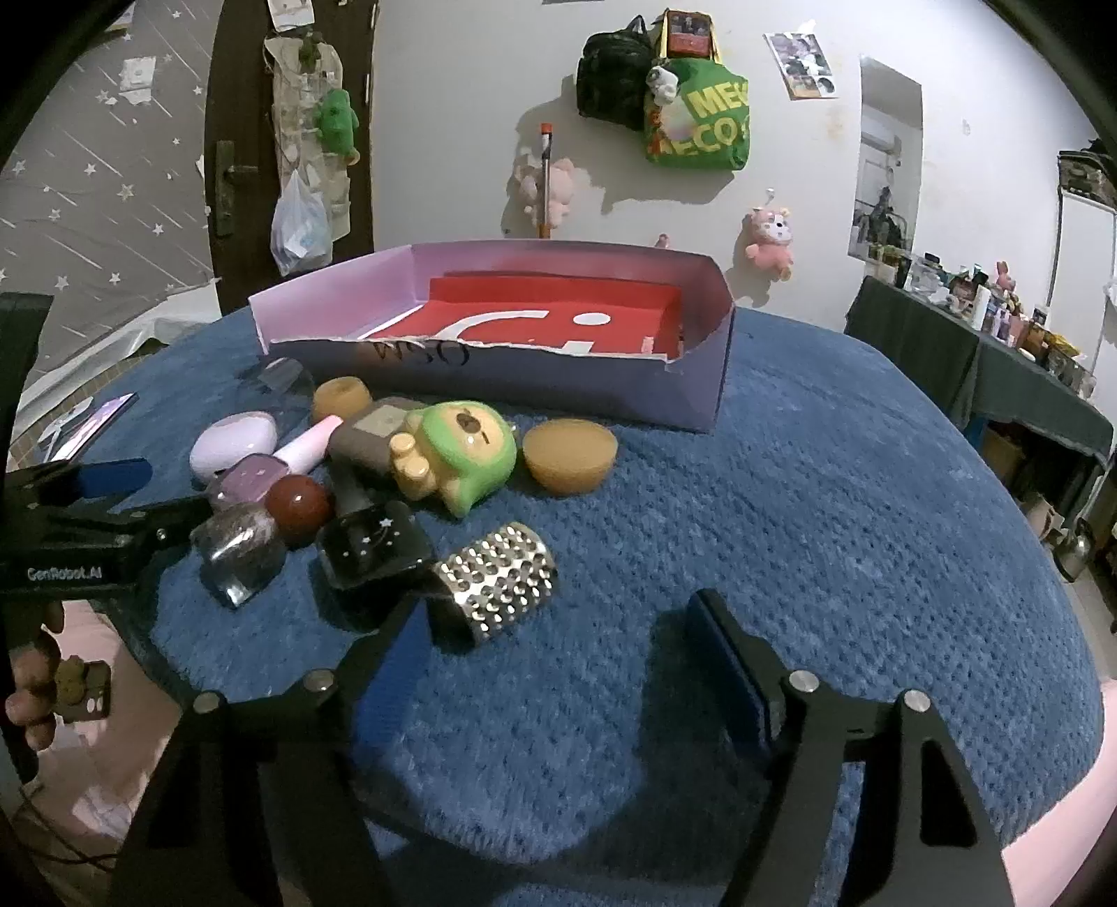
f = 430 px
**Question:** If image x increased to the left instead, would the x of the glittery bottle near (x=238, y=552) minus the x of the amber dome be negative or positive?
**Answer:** positive

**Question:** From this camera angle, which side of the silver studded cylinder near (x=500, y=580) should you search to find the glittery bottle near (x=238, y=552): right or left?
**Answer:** left

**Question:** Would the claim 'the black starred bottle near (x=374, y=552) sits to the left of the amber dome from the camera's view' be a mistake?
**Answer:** no

